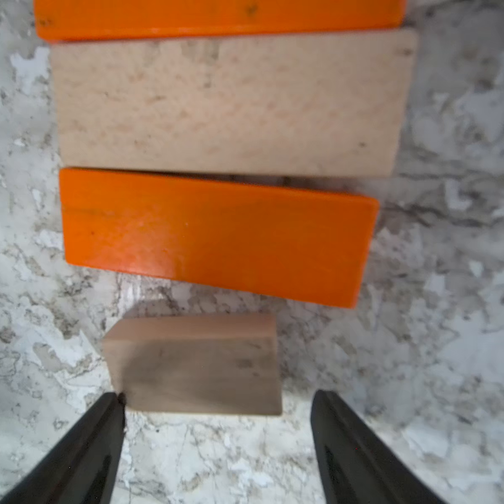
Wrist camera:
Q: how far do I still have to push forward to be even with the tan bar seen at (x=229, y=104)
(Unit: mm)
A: 15
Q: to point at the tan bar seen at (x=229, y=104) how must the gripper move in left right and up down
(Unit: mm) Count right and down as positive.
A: (+4, -87)
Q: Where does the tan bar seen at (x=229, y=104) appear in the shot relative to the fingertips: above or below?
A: above
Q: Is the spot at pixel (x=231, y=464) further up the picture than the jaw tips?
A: no
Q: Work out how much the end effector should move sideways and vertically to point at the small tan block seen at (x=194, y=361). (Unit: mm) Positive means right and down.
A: (-6, -18)
